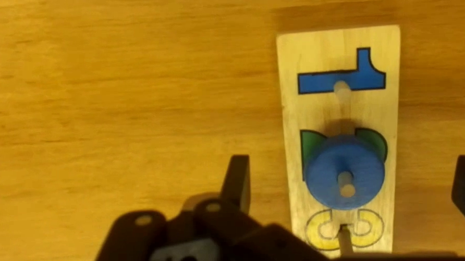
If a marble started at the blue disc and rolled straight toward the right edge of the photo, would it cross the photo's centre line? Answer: no
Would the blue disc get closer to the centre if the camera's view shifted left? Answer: no
